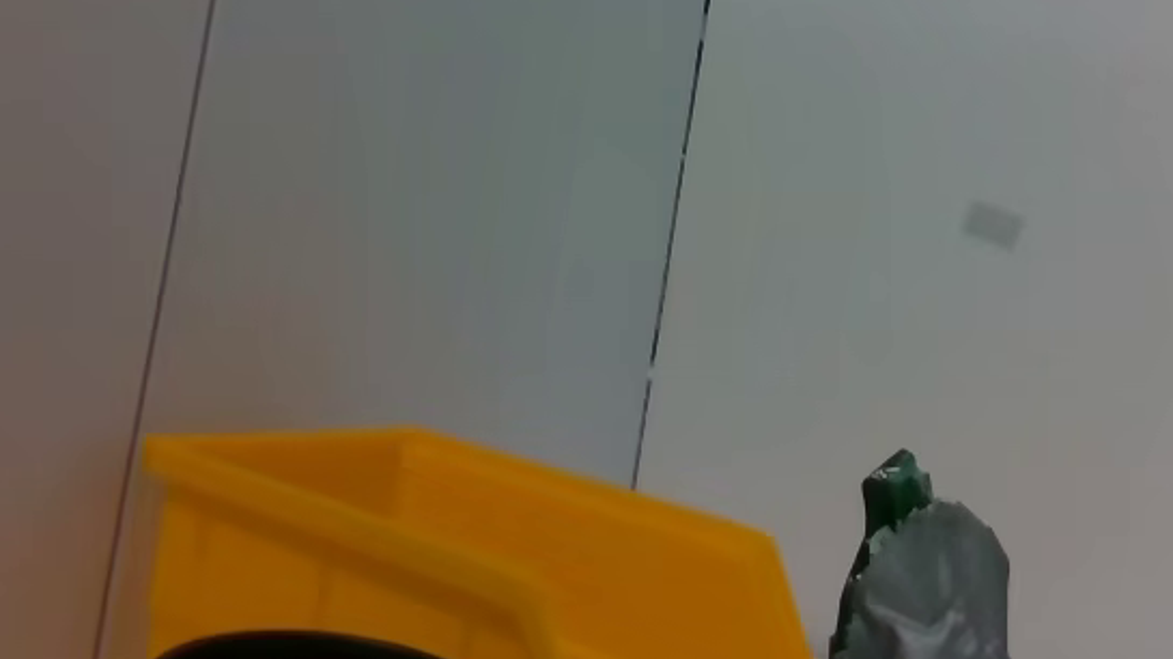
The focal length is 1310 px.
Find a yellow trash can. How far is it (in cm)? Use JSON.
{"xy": [500, 565], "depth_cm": 38.0}
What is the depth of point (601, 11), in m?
0.746
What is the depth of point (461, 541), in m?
0.546
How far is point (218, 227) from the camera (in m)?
0.522
